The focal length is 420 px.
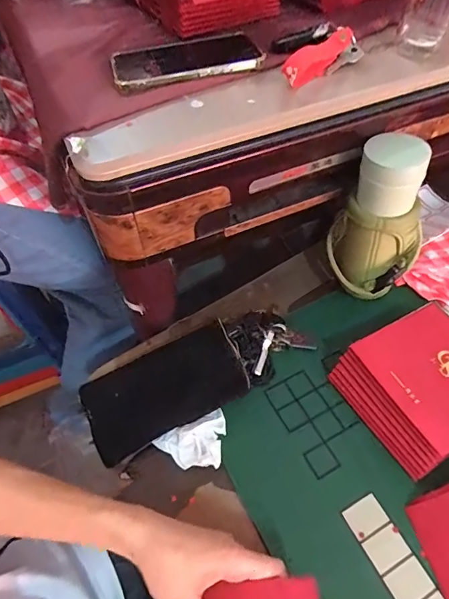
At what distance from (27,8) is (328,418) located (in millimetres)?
755

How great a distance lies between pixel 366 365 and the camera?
18.96 inches

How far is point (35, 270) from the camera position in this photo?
63.0 centimetres

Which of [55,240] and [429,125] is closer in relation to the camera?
[429,125]

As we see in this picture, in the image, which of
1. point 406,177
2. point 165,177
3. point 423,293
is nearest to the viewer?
point 165,177

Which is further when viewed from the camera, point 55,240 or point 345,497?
point 55,240

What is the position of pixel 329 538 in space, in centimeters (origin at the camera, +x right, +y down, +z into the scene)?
(10.5, 23.8, 42.9)

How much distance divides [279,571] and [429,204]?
1.869 feet

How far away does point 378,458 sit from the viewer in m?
0.470

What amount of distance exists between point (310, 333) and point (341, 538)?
0.234 m

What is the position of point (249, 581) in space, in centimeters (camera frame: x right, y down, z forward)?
(2.1, 23.3, 35.9)

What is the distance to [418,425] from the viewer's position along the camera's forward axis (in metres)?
0.452

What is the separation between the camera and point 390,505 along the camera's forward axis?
0.443m

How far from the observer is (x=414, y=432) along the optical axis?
1.489ft

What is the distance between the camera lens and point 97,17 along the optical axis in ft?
1.889

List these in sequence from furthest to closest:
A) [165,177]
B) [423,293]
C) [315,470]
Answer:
1. [423,293]
2. [315,470]
3. [165,177]

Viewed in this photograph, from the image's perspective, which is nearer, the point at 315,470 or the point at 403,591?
the point at 403,591

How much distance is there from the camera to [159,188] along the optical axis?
0.387 meters

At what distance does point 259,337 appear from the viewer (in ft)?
1.784

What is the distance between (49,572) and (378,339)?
0.430 m

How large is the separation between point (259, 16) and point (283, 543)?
1.963 feet

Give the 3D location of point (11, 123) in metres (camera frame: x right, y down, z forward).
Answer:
(-0.332, -0.274, 0.639)

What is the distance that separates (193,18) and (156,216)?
0.811 ft
